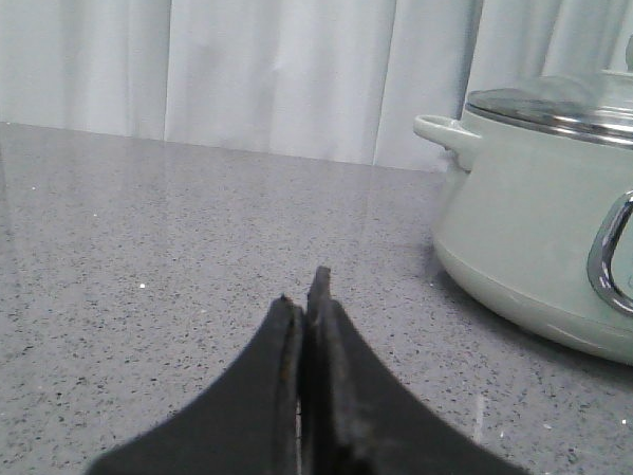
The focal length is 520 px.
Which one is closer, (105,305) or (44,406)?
(44,406)

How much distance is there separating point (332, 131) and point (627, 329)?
0.543 m

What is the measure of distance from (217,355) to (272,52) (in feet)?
1.802

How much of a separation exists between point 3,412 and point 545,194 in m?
0.293

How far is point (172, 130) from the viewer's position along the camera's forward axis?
770mm

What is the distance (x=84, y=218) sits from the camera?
1.495ft

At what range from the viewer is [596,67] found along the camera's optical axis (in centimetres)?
73.4

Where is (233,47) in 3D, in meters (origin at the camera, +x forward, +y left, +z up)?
(0.723, 0.118, 0.268)

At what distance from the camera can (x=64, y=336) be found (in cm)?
28.8

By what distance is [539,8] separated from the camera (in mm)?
701

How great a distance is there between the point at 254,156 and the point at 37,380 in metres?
0.541

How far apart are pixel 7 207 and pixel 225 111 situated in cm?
36.6

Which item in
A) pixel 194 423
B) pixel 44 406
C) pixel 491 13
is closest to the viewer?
pixel 194 423

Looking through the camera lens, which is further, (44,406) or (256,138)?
(256,138)

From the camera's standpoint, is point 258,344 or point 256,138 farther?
point 256,138

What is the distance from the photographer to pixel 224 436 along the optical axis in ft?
0.212

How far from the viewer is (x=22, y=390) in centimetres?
24.4

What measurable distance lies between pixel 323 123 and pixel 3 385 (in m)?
0.590

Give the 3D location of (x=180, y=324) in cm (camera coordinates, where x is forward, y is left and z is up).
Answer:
(31.2, 8.1, -5.2)

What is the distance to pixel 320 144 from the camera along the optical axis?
77.5cm

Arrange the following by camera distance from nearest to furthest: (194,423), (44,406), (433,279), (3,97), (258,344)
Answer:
(194,423) < (258,344) < (44,406) < (433,279) < (3,97)

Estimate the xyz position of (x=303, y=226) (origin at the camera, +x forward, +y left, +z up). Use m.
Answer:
(0.496, 0.012, 0.010)

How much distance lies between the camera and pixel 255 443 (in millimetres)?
63
